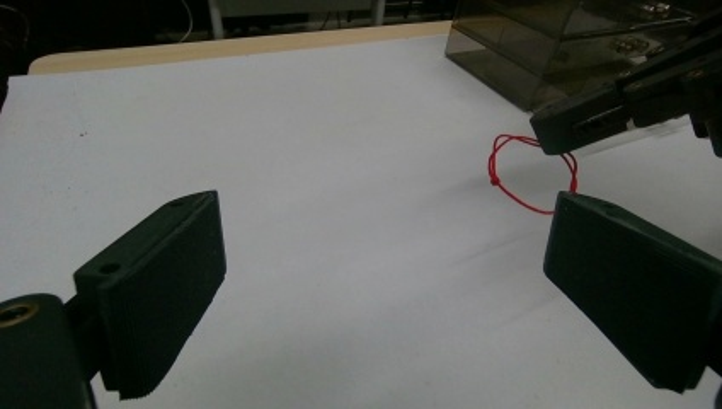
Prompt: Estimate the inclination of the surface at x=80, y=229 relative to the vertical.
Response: Approximately 90 deg.

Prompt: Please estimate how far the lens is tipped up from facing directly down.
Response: Approximately 46 deg.

